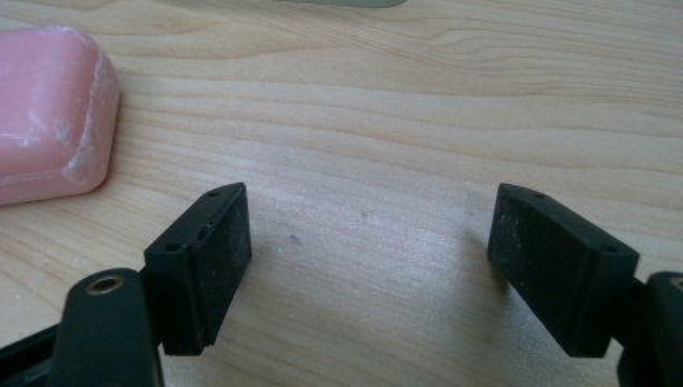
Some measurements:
- depth at the soap located at (50, 113) (inches): 4
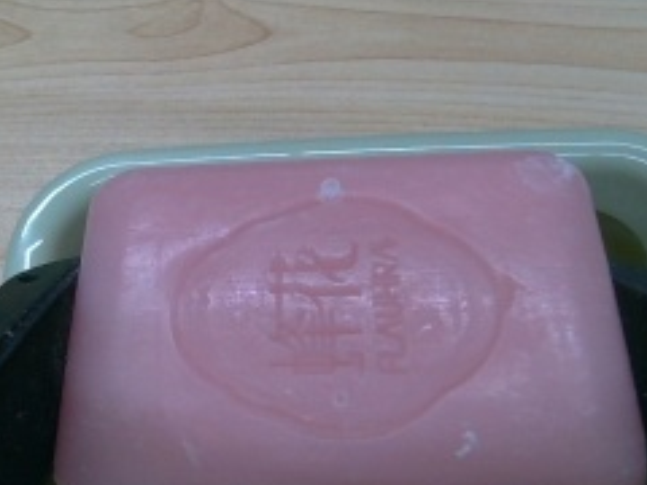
- depth at the pink soap bar located at (346, 335) (inches): 3
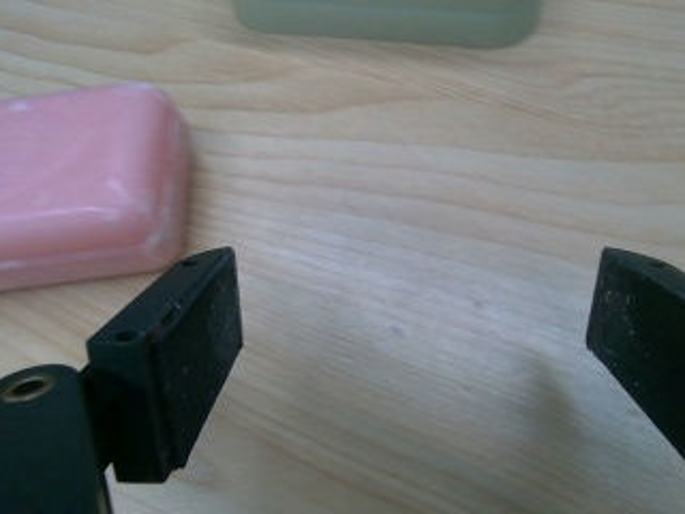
- depth at the soap bar located at (41, 187) (inches): 5
